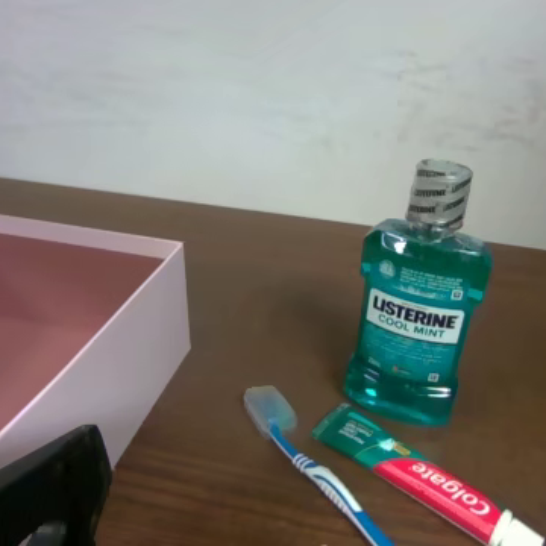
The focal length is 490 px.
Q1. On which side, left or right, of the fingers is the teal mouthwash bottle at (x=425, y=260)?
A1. right

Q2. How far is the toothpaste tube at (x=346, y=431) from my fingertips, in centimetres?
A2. 22.8

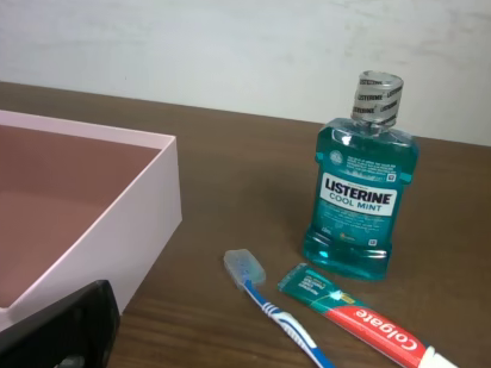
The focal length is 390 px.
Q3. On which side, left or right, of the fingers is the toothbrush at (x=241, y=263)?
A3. left

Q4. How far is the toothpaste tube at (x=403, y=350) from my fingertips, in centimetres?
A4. 20.1

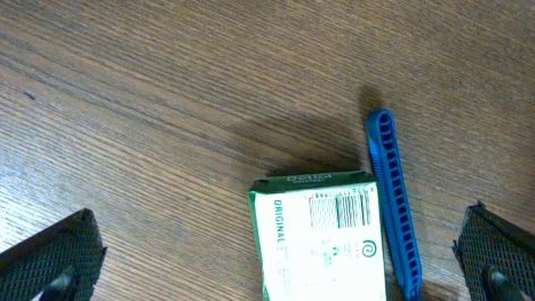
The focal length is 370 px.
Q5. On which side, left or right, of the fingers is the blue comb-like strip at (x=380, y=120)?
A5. right

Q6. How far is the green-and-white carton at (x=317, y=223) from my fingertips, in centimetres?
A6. 6.4

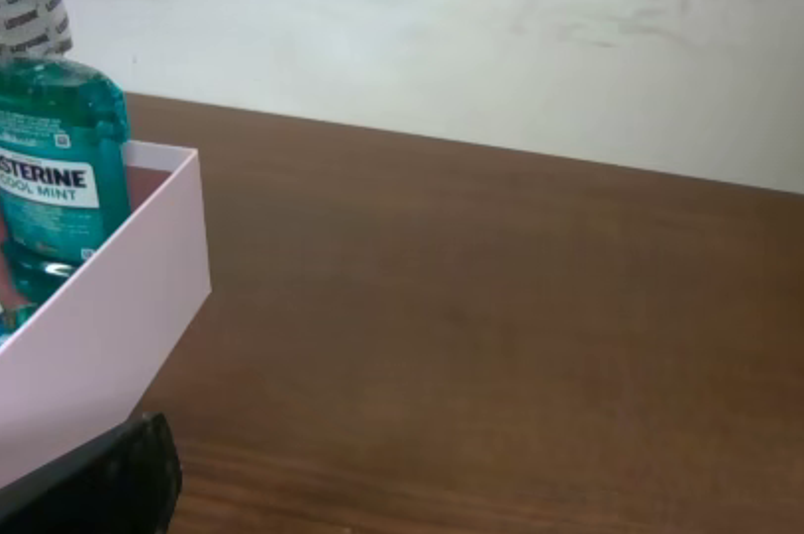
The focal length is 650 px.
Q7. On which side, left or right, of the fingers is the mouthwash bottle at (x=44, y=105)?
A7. left

